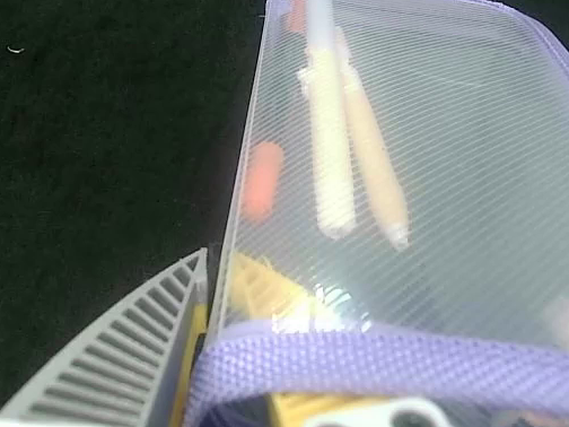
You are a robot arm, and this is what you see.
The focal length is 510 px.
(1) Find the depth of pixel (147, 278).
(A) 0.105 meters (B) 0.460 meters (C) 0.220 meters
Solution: C
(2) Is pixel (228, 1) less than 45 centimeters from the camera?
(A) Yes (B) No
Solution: A
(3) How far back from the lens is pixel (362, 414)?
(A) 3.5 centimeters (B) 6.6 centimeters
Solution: B
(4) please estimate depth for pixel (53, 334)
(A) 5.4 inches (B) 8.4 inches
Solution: B
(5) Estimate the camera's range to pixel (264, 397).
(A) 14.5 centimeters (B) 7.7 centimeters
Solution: B
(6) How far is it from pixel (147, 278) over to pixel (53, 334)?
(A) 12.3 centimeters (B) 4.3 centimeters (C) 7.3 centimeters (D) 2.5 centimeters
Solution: B
